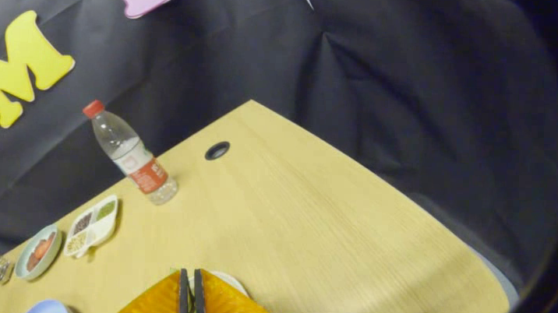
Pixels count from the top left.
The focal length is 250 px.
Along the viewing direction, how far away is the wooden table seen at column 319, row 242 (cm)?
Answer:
~24.4 cm.
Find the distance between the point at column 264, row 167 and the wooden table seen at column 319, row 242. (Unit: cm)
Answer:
~18.3 cm.
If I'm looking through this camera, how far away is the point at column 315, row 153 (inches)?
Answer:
~14.8 in.
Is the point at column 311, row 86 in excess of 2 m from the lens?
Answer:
No.
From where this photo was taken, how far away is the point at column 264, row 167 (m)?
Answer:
~0.395 m.
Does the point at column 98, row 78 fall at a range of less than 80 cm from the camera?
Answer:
Yes.
